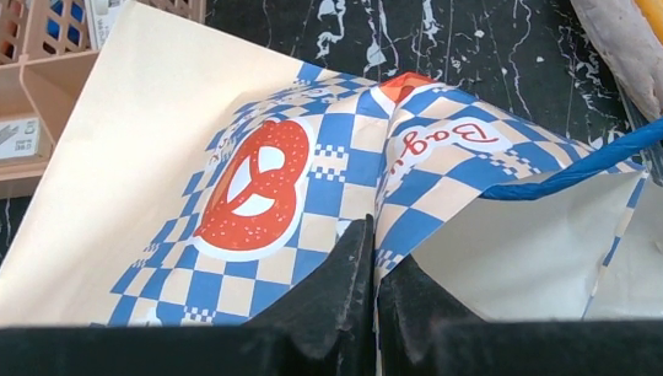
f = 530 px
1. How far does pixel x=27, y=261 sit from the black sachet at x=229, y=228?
black sachet not visible
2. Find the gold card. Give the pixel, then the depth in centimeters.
not in view
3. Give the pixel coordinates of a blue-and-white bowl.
blue-and-white bowl not found
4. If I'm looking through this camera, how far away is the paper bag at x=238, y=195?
~17.4 centimetres
